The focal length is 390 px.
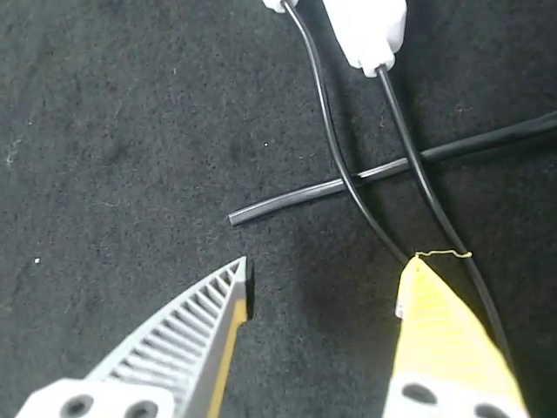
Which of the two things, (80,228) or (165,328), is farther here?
(80,228)

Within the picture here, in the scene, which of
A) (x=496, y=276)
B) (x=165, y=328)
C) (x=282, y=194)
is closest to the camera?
(x=165, y=328)

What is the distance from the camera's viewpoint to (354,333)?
13.9 centimetres

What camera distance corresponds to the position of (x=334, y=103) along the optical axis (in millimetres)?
148

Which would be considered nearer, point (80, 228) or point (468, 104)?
point (468, 104)

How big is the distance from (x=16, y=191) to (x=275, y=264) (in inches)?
5.17

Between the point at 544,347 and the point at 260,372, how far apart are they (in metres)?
0.09

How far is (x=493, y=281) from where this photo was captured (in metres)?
0.13

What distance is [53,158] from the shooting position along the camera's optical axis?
184mm

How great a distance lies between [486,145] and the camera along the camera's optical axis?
0.432ft

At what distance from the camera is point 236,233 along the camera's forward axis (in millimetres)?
155

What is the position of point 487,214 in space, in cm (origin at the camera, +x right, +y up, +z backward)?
(7.1, -0.3, -13.0)

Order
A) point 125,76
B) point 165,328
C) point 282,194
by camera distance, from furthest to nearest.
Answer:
point 125,76 > point 282,194 > point 165,328

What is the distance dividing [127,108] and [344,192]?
102 millimetres

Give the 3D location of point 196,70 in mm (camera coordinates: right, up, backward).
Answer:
(-31, 56, -166)

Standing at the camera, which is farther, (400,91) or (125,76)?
(125,76)

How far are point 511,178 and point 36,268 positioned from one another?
195 mm

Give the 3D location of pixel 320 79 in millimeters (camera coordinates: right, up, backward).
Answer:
(19, 47, -149)

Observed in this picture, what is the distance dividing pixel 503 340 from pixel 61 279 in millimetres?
174

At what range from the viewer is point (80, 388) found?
0.07 metres

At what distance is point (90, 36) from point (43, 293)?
119 millimetres

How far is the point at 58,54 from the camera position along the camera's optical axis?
188mm

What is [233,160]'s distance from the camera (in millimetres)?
157
